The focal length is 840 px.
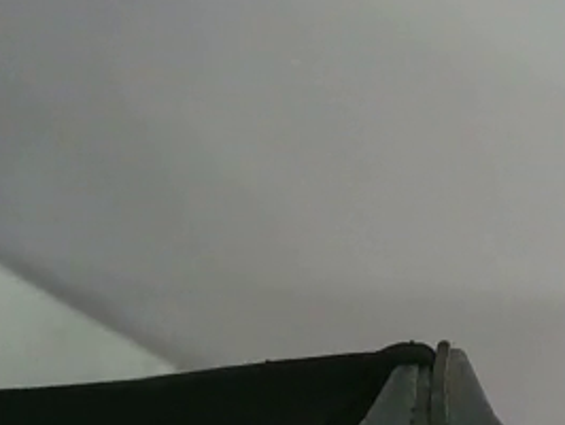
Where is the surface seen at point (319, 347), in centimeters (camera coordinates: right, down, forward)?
(3.7, 13.1, 81.3)

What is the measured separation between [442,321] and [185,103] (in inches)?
12.88

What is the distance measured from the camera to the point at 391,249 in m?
0.659

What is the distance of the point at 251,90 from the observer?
0.535m

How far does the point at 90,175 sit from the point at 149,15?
169mm

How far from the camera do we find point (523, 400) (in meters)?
0.863

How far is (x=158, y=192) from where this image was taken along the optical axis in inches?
25.09

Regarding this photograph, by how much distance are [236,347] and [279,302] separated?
0.348ft

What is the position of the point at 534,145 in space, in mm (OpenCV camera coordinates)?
(166, -45, 536)

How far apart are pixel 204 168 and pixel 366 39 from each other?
173 millimetres

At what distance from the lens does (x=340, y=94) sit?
52.6cm

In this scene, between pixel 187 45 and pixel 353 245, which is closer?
pixel 187 45

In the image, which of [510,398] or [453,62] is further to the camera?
[510,398]

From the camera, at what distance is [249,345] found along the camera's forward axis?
0.825 m

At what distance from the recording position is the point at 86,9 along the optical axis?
0.501 m

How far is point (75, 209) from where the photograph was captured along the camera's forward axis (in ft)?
2.198

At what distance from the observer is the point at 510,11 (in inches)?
17.83

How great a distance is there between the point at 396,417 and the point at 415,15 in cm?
39.1

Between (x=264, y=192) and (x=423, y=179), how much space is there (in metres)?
0.117

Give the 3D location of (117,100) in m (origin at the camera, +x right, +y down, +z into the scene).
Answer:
(-0.102, -0.070, 0.561)

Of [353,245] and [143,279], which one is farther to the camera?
[143,279]

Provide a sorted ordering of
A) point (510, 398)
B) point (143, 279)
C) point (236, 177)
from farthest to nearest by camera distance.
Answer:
point (510, 398)
point (143, 279)
point (236, 177)

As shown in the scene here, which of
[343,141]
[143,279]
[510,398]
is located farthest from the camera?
[510,398]
